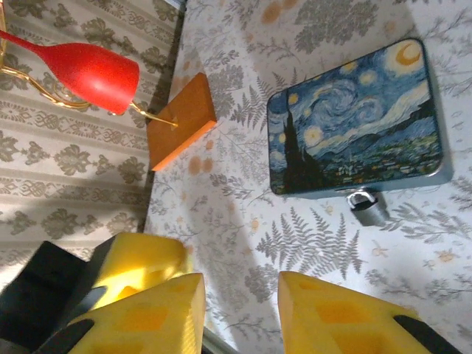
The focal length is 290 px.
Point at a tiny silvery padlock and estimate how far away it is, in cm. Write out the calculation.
Pixel: (367, 210)
Edges: (356, 217), (378, 200)
Span in the image = sqrt((378 - 356)^2 + (217 - 200)^2) = 28 px
True span: about 3.0 cm
Distance = focal length * true span / span in the image = 290 * 3.0 / 28 = 31.1 cm
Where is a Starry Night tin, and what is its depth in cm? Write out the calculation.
Pixel: (359, 125)
Edges: (267, 131), (440, 109)
Span in the image = sqrt((440 - 267)^2 + (131 - 109)^2) = 174 px
True span: about 17.6 cm
Distance = focal length * true span / span in the image = 290 * 17.6 / 174 = 29.3 cm
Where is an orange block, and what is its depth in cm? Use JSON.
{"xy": [190, 108], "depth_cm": 58.3}
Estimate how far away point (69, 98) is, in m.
0.608
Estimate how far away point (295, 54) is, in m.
0.440
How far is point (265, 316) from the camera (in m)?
0.410
